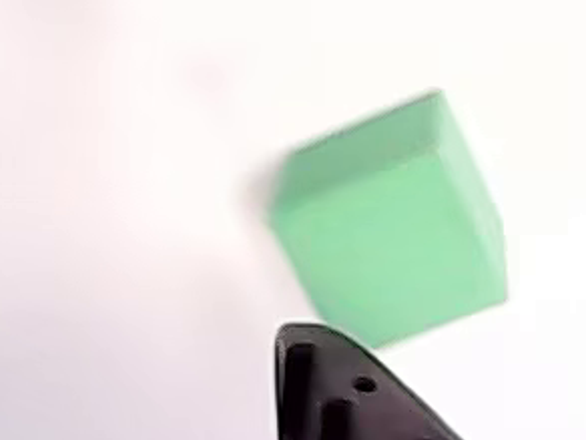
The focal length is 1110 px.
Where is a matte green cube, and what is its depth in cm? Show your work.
Position in the image: (386, 220)
Edge pixels: (345, 129), (433, 327)
Size in the image = √((433 - 345)² + (327 - 129)²) = 217 px
Real size ≈ 2.7 cm
Depth = focal length × real size / size in the image = 1110 × 2.7 / 217 = 13.8 cm
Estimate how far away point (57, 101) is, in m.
0.15
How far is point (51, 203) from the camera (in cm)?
15.3
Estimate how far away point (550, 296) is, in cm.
13.6
